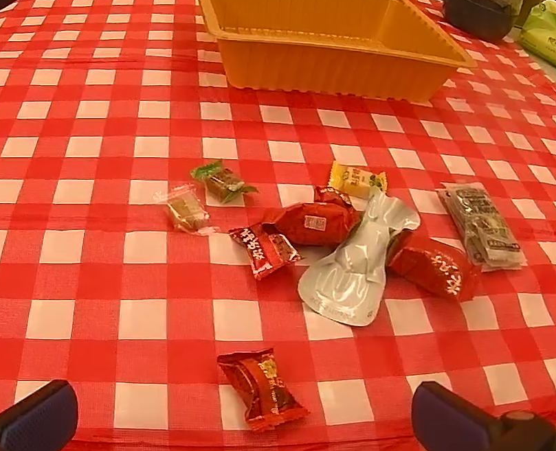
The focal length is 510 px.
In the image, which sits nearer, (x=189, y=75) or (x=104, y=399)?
(x=104, y=399)

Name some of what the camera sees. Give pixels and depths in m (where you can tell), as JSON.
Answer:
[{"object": "red-checked tablecloth", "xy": [39, 184], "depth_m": 0.352}, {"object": "orange tray", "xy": [328, 39]}]

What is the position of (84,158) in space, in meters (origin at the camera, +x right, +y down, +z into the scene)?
(-0.152, -0.054, 0.382)

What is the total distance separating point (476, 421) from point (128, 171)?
0.330 metres

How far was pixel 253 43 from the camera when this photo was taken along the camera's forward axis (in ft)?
1.418

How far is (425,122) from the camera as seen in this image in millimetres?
508

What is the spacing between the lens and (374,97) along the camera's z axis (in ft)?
1.697

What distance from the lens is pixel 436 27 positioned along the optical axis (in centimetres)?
54.7

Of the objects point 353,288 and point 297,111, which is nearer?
point 353,288

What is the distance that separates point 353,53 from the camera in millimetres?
458

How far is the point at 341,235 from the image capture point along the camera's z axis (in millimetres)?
329

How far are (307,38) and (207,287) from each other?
0.413m

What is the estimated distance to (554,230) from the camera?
420 millimetres

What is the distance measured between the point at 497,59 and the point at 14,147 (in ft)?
2.160

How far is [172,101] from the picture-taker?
17.93 inches

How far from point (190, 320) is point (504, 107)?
48.0cm

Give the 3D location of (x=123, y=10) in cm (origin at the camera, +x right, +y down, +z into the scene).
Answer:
(-19.5, -28.1, 59.9)

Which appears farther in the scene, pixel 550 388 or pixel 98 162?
pixel 98 162
